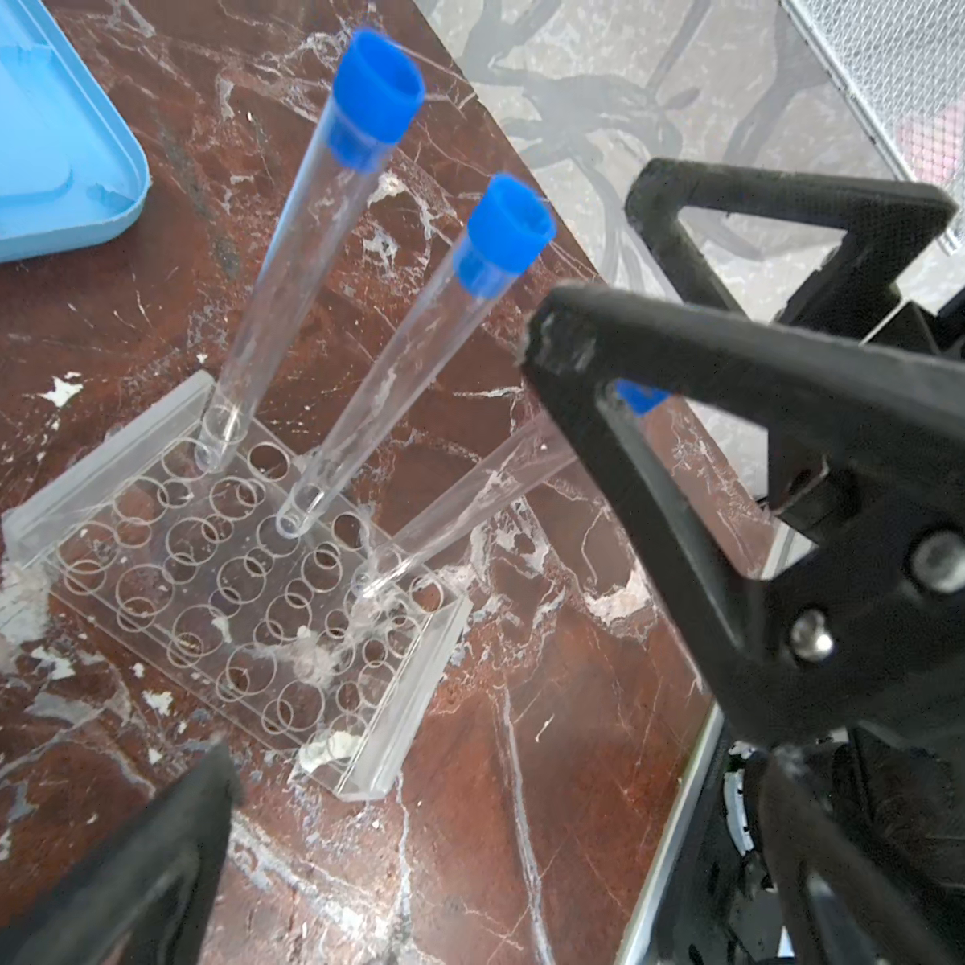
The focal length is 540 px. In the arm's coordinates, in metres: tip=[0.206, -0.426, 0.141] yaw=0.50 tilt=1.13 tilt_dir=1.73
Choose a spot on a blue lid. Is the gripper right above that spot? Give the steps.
Blue lid: pixel (377, 88)
Where the gripper would land: (266, 820)
Offset right in the picture ≈ -0.050 m (measured in the arm's xy plane; from this camera angle, the point appears right of the landing spot)
Offset up in the picture ≈ 0.105 m
Picture right, in the arm's axes = (cos(yaw), sin(yaw)) = (cos(0.50), sin(0.50)) = (0.878, 0.479)
Picture up, in the arm's axes = (-sin(yaw), cos(yaw)) = (-0.479, 0.878)
Move = offset right * picture right + offset up * picture up = -0.050 * (0.878, 0.479) + 0.105 * (-0.479, 0.878) = (-0.094, 0.068) m
New position = tip + move = (0.206, -0.426) + (-0.094, 0.068) = (0.112, -0.358) m
Distance to move = sqrt((-0.094)^2 + 0.068^2) = 0.116 m
Lined up (within 0.02 m)? 0.116 >= 0.02, so no
